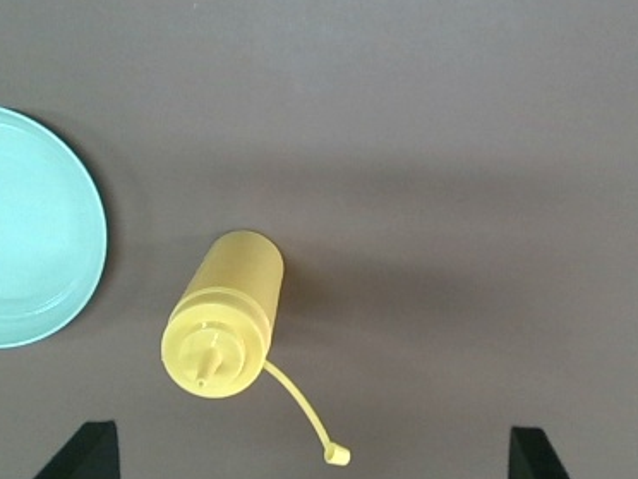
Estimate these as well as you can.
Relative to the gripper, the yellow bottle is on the left.
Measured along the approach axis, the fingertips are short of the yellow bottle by 21 cm.
